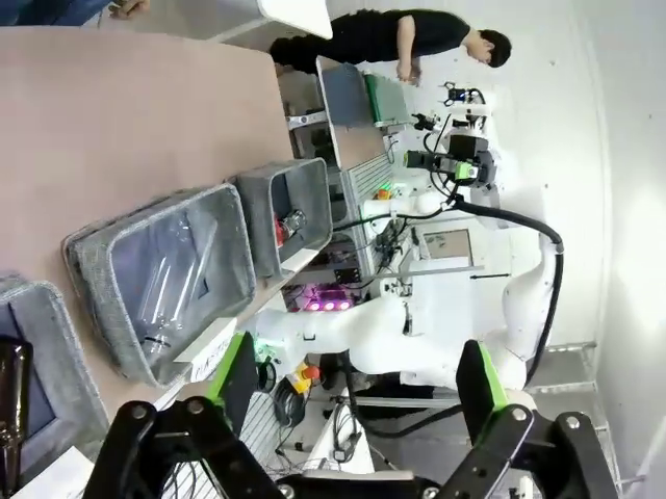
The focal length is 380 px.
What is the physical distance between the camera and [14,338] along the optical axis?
11.84 inches

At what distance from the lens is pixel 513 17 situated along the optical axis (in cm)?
253.3

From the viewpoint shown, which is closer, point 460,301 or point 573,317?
point 460,301

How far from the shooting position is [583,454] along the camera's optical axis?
0.244 feet

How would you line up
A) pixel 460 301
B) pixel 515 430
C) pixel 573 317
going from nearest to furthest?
pixel 515 430 → pixel 460 301 → pixel 573 317

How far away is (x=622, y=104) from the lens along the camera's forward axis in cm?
216.2

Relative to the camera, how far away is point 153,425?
0.308 feet

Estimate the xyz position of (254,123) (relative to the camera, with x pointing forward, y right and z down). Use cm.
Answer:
(85.4, -18.8, -31.6)

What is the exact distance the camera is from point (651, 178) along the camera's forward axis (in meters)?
1.977

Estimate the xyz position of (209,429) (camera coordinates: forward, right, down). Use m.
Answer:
(0.093, -0.034, 0.049)

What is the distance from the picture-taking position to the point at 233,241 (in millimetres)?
647

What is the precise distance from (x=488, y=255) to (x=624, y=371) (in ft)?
5.558

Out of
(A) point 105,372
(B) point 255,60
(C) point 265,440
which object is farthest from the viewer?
(C) point 265,440

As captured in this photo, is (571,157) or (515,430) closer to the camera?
(515,430)

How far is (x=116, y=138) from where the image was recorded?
49.4 centimetres

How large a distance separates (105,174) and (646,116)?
306.0 centimetres

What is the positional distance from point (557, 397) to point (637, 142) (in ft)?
7.612

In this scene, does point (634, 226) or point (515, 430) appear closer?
point (515, 430)

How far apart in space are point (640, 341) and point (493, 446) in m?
3.293

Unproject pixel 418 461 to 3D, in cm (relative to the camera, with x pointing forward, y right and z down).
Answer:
(287.6, 74.1, 178.3)

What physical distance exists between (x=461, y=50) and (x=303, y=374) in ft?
9.826

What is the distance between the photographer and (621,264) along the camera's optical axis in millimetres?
2568

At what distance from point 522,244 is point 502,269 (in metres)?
0.304
